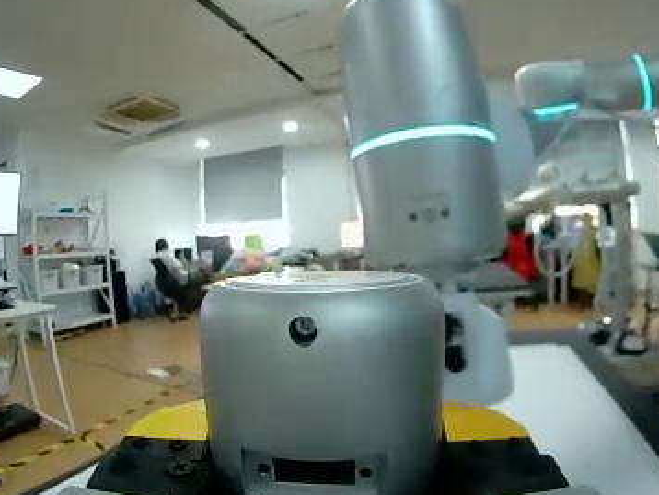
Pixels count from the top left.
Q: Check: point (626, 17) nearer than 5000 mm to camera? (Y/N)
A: Y
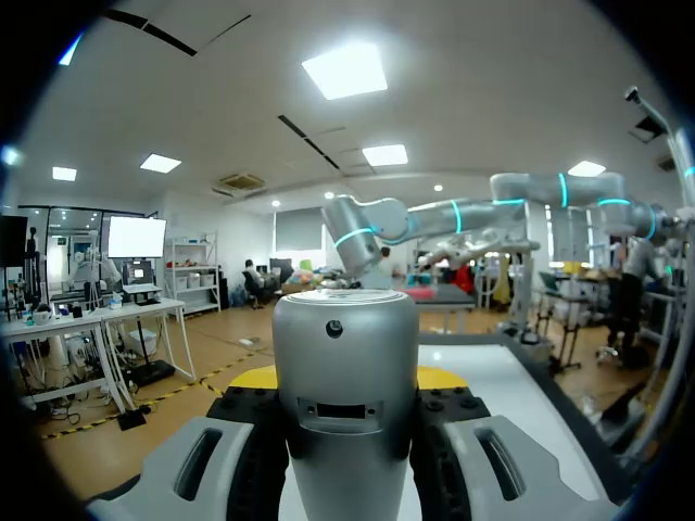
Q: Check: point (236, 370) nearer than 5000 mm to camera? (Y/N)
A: Y
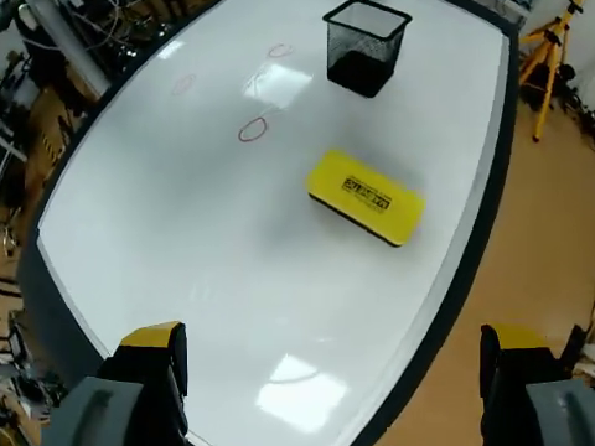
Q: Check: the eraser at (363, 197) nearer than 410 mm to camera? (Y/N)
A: Y
